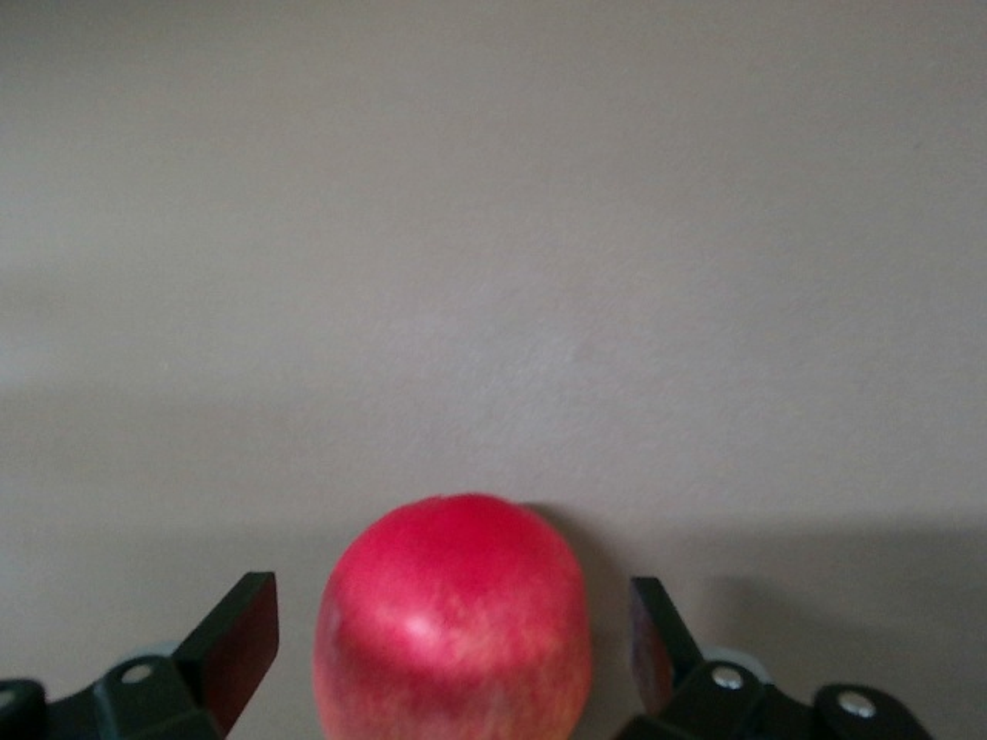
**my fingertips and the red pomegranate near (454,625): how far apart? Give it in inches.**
1.1 inches, roughly.

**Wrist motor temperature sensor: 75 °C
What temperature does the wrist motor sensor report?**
The wrist motor sensor reports a temperature of 75 °C.

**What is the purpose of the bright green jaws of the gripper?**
The jaws of the gripper are black rather than bright green, and they serve to grasp objects.

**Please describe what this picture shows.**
The picture shows a round, red, fruit-like object resting against a plain greyish surface between the two black jaws of a gripper.

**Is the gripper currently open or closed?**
The gripper is open.

